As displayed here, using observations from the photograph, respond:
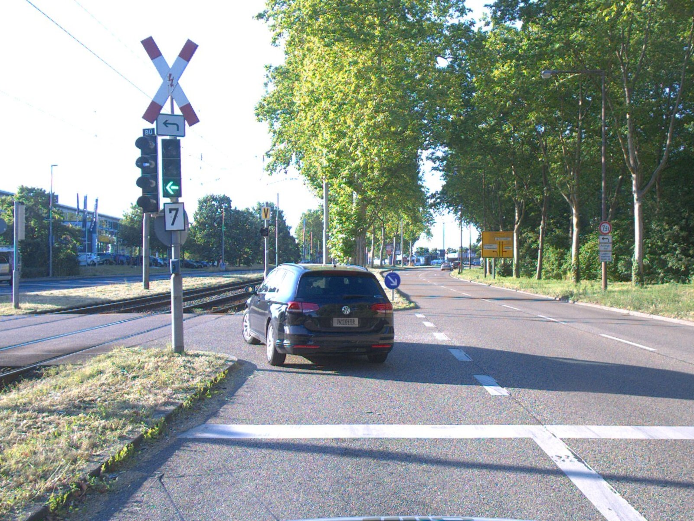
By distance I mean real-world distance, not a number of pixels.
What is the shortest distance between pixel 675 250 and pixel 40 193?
5630 centimetres

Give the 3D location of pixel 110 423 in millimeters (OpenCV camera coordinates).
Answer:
(-2020, 1330, 6100)

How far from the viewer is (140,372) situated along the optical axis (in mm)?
8864

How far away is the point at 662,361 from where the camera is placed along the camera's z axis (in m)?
11.4

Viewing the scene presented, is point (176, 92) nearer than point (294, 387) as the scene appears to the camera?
No

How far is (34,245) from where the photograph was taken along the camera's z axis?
217 ft

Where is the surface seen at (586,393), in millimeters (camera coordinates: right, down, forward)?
(2882, 1526, 8323)

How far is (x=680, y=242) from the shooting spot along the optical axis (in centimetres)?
4567

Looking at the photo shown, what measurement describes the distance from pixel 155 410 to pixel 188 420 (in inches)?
14.4

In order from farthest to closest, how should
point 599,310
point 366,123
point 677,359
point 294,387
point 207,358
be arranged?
point 366,123
point 599,310
point 677,359
point 207,358
point 294,387

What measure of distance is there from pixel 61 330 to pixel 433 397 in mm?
10916

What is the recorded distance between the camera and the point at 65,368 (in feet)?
32.6

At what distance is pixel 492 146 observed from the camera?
57.5 metres

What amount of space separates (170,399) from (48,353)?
5384 mm

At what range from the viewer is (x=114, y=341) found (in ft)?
45.5

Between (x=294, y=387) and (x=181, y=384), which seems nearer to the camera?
(x=181, y=384)

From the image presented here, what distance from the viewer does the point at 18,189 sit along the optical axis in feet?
225

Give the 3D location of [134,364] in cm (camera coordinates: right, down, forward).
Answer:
(-277, 130, 932)

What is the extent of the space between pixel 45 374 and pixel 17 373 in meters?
0.35

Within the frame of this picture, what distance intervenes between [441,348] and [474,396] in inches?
181

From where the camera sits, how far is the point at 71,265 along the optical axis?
72.5m

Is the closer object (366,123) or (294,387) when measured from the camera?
(294,387)

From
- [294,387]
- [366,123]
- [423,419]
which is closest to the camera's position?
[423,419]
